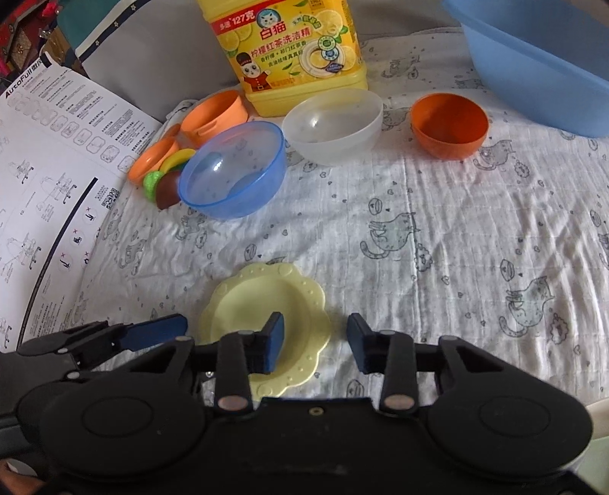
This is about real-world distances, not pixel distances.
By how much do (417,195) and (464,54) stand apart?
24.6 cm

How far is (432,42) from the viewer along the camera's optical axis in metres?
0.27

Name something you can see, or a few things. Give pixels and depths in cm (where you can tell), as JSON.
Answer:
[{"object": "plate", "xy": [263, 301], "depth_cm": 19.3}, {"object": "printed sheet", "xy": [57, 171]}]

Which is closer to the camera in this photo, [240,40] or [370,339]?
[370,339]

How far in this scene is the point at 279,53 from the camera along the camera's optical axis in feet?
0.79

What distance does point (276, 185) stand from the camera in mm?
226

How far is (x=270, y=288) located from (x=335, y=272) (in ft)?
0.15

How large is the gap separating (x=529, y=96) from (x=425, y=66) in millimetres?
147

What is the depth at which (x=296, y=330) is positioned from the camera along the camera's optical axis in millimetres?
176

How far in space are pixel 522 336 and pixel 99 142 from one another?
0.69 metres

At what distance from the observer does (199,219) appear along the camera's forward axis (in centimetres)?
26.2

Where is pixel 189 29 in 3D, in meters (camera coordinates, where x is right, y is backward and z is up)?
(-0.216, -0.338, 0.380)

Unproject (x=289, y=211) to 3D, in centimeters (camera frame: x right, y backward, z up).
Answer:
(-2.2, -23.2, 3.2)

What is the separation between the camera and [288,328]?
0.18m

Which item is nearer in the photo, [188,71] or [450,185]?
[450,185]

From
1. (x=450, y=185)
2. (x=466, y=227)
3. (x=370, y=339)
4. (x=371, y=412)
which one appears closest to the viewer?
(x=371, y=412)

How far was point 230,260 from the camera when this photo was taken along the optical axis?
225mm

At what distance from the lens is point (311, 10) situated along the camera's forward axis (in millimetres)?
194
